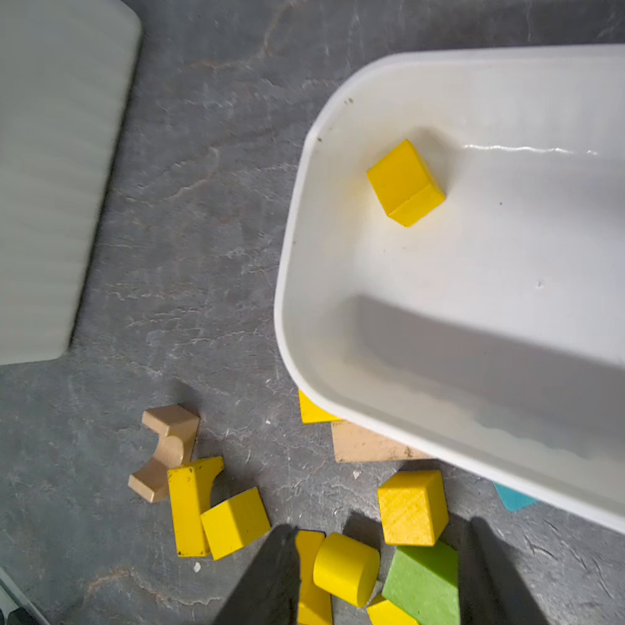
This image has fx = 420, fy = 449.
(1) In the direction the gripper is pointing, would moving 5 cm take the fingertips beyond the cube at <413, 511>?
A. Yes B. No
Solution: B
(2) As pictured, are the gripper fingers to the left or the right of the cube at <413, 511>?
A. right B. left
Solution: B
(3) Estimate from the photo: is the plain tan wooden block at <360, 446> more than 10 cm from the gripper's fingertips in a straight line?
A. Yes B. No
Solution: A
